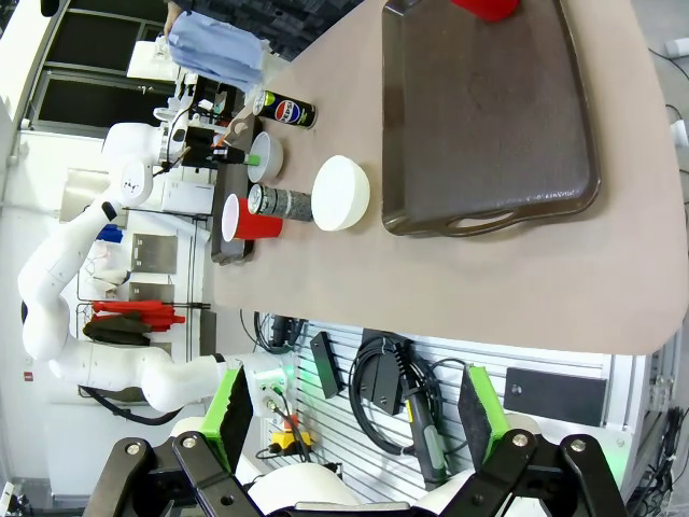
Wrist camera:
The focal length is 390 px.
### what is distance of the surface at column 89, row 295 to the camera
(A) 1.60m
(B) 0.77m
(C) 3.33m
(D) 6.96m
(C)

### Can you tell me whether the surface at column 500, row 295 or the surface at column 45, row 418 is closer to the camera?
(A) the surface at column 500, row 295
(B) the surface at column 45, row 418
(A)

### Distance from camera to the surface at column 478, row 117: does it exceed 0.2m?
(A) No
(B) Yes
(B)

